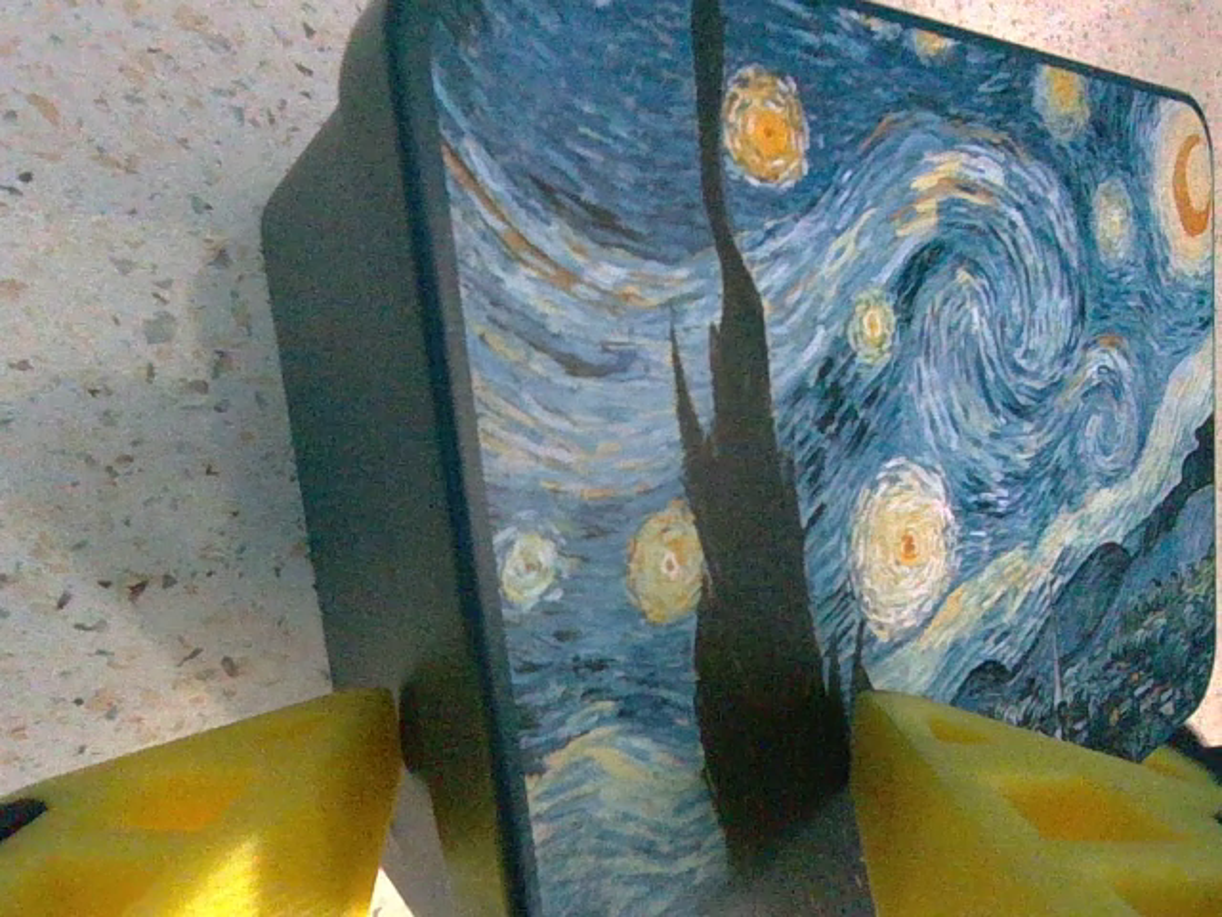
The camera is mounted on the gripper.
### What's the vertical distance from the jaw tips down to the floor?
0.057 meters

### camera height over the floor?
0.132 meters

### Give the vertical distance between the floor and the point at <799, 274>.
0.075 meters

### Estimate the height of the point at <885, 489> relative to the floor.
0.074 meters

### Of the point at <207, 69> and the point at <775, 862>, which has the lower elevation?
the point at <207, 69>

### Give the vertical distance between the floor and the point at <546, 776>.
0.072 meters

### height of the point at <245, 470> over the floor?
0.000 meters

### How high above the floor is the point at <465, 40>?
0.074 meters

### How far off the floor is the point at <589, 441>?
0.073 meters

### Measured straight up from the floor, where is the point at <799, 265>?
0.075 meters

